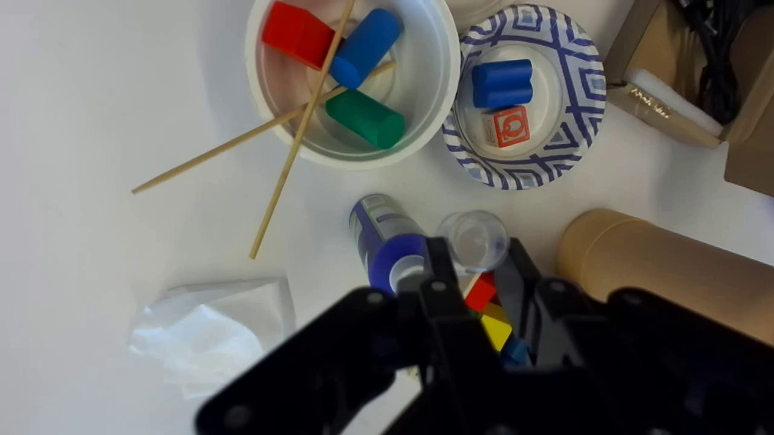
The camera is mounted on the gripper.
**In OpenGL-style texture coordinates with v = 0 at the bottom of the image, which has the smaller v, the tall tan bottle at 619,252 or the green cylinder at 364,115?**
the tall tan bottle

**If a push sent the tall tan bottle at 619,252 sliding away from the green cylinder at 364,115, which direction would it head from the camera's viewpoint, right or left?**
right

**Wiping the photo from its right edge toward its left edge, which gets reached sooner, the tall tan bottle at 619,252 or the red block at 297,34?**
the tall tan bottle

